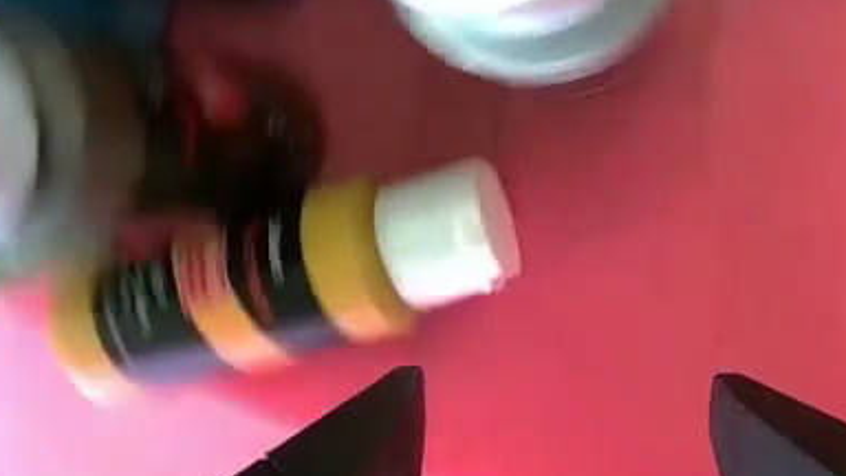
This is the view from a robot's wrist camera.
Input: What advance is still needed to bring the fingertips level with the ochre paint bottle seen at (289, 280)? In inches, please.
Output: 1.2
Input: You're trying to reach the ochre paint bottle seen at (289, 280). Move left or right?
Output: left
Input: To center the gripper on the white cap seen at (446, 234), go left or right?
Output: left
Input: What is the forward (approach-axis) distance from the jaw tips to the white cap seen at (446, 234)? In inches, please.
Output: 1.2
